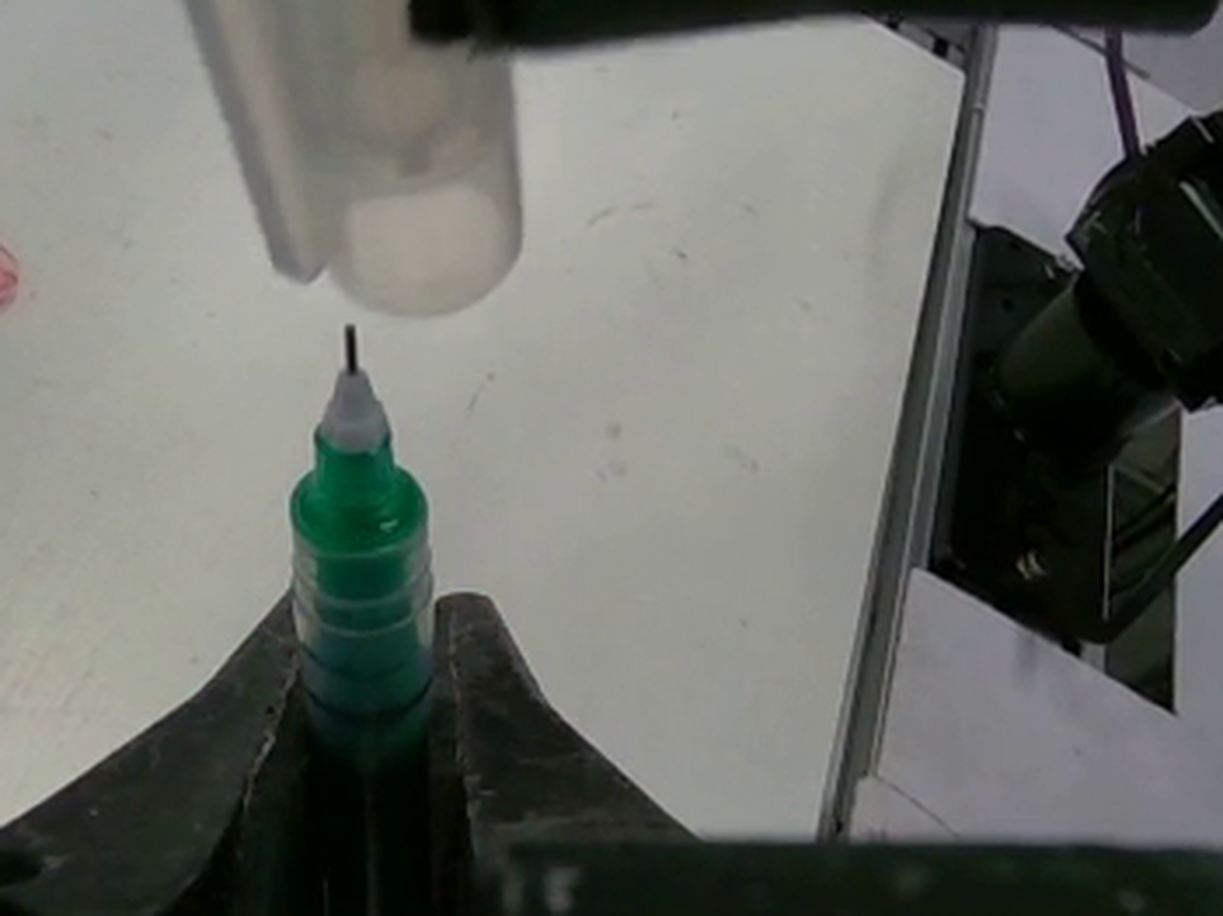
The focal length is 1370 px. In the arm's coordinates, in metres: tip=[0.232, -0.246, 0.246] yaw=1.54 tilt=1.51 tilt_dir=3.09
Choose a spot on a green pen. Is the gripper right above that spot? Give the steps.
Green pen: at (353, 510)
Where the gripper would land: (391, 622)
Gap right in the image ~ -0.018 m
Gap up in the image ~ -0.023 m, after correcting for the viewing angle (in raw pixels, the point is above the landing spot)
Image right, in the arm's axes = (cos(yaw), sin(yaw)) = (cos(1.54), sin(1.54)) = (0.031, 1.000)
Image up, in the arm's axes = (-sin(yaw), cos(yaw)) = (-1.000, 0.031)
Move = gap right * image right + gap up * image up = -0.018 * (0.031, 1.000) + (-0.023) * (-1.000, 0.031) = (0.022, -0.019) m
Goal = tip + move = (0.232, -0.246) + (0.022, -0.019) = (0.254, -0.265) m
Distance to move = sqrt(0.022**2 + (-0.019)**2) = 0.029 m
Lined up (within 0.02 m)? 0.029 >= 0.02, so no
